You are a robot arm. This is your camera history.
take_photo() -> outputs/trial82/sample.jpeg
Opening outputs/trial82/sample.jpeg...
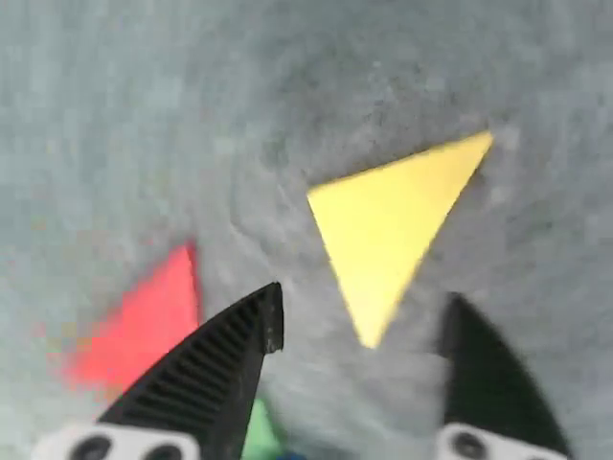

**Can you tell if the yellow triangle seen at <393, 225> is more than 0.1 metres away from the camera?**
yes

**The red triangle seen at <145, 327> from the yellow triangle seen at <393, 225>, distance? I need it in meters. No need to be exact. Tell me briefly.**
About 0.12 metres.

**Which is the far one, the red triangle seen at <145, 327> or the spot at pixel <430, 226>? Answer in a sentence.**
The red triangle seen at <145, 327> is the more distant one.

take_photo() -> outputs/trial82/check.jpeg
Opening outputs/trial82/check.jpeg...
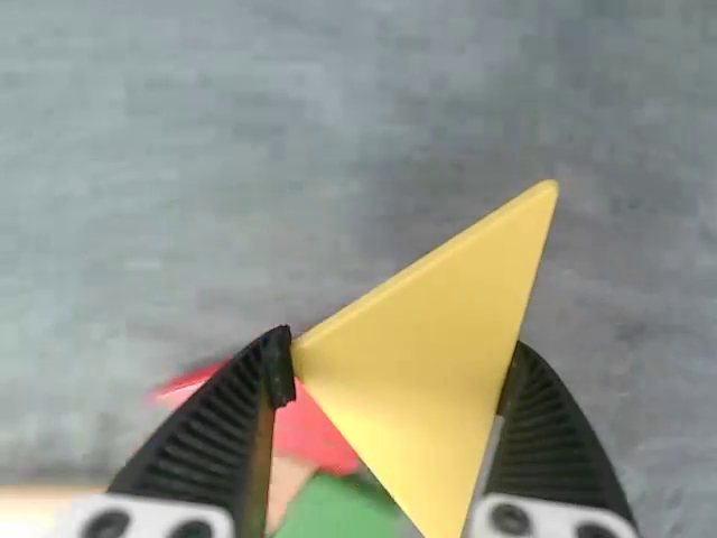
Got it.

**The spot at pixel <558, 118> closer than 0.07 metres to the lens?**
no

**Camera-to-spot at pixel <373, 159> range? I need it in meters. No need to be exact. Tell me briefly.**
0.15 metres from the camera.

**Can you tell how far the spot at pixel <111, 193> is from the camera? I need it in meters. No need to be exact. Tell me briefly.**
Looks like 0.15 metres.

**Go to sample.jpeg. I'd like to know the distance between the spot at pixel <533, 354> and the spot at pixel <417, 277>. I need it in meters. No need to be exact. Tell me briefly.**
Best guess: 0.06 metres.

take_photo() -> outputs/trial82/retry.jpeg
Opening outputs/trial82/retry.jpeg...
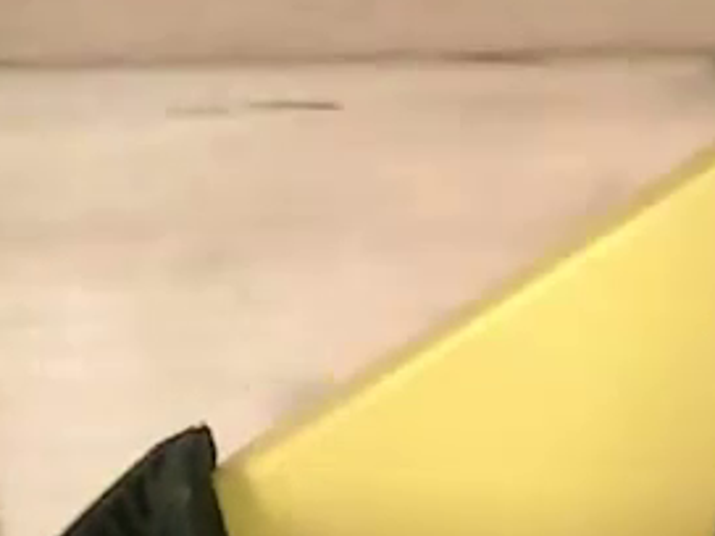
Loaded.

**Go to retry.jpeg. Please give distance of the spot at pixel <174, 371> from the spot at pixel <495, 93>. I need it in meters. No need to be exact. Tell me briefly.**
0.05 metres

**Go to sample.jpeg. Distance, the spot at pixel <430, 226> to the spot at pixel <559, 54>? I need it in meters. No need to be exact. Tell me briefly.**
Best guess: 0.08 metres.

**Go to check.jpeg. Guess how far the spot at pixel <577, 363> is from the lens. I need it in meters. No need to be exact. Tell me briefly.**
0.16 metres from the camera.

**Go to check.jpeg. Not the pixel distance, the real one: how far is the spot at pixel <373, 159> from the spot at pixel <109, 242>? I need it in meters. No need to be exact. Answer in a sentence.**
It's about 0.09 metres.

